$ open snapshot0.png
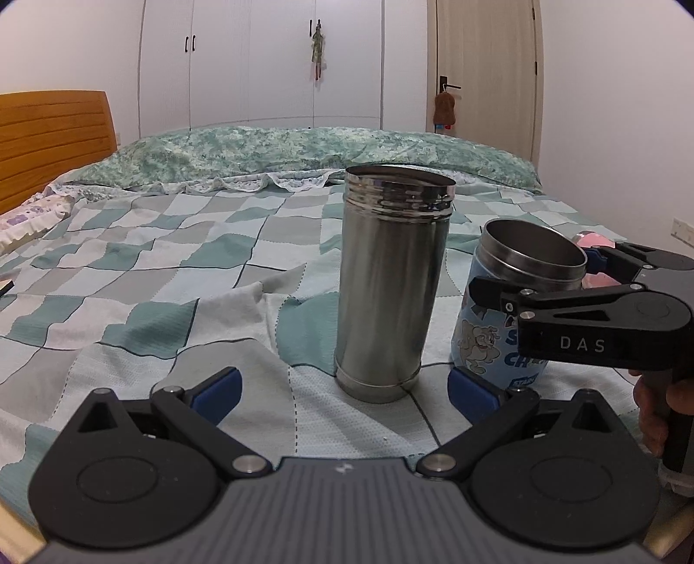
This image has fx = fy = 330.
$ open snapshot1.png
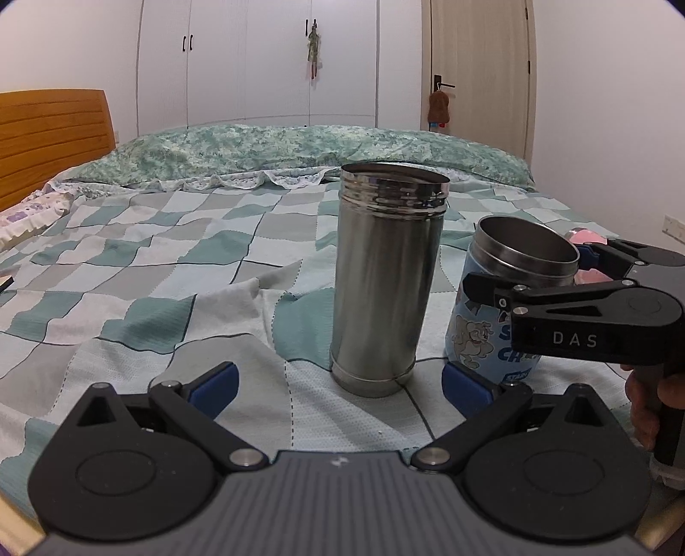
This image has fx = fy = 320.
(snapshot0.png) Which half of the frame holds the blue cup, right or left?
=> right
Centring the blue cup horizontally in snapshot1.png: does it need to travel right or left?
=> left
